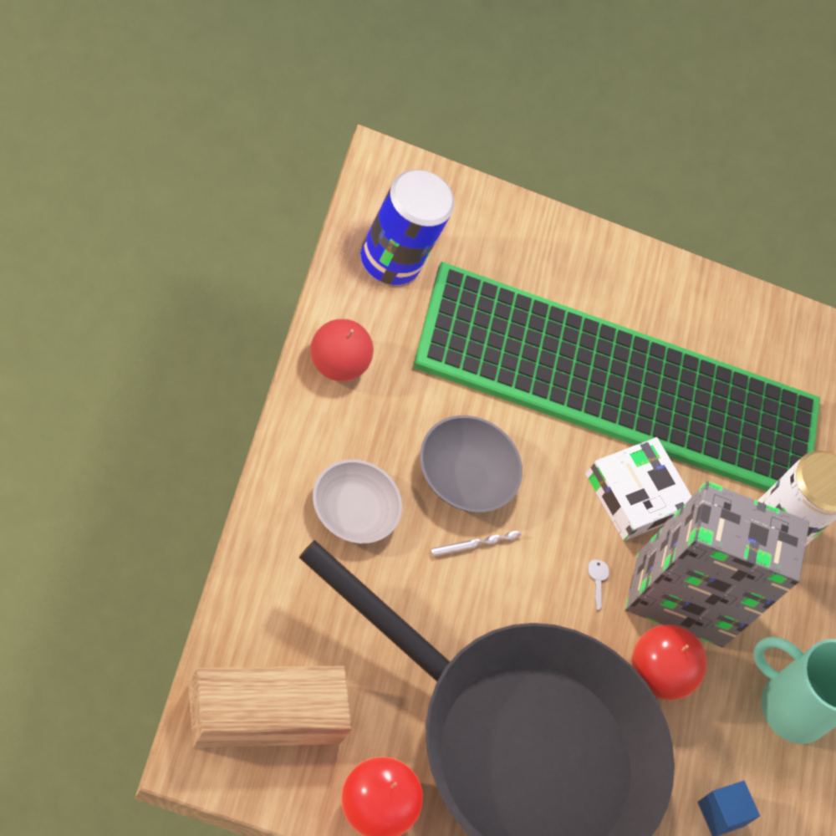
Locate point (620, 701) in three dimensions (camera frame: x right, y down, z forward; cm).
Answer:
(19.1, 26.8, 185.0)

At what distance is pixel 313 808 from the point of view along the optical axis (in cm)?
173.3

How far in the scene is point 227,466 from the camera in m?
2.607

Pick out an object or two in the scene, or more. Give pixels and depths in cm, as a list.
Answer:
- block [269,706]: 171.9 cm
- box [639,488]: 195.2 cm

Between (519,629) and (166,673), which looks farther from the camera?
(166,673)

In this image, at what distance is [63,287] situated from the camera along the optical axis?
2.661 m

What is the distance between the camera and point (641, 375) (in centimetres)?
203.4

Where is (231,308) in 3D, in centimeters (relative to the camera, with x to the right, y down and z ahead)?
(-25.9, -15.3, 272.4)

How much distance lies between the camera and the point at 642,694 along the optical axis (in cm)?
183.7

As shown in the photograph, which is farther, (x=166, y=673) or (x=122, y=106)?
(x=122, y=106)

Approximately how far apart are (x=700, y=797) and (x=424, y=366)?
501mm

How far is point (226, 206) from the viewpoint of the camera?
2.800 meters

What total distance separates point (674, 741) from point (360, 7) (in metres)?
1.546

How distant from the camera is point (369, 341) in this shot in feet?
6.296

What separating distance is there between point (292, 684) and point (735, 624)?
0.444 metres

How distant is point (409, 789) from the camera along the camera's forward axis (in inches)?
66.92

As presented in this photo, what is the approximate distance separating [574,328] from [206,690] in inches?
22.97

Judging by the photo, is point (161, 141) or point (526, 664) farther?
point (161, 141)
